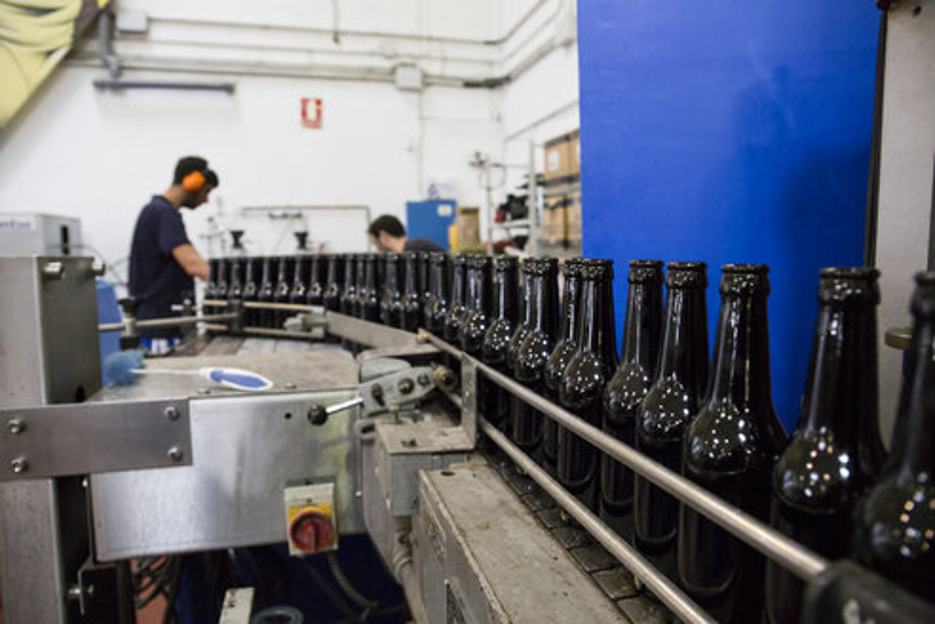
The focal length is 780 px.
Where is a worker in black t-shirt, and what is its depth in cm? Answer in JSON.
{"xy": [168, 250], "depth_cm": 315.7}
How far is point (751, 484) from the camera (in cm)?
64.3
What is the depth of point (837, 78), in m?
1.213
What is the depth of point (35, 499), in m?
1.170
